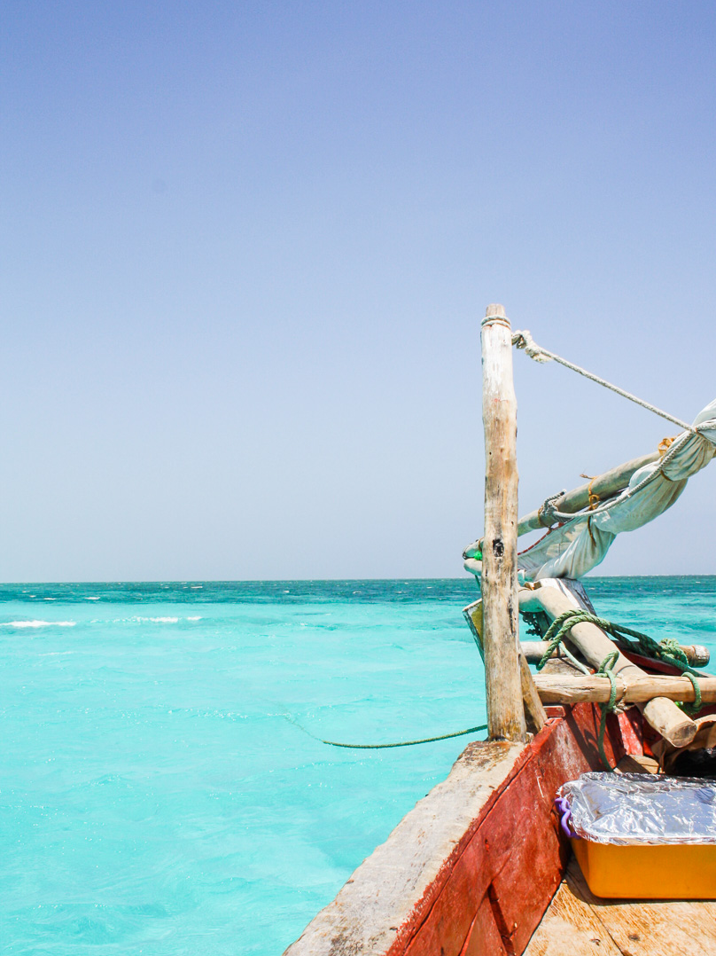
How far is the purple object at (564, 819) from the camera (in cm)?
279.1
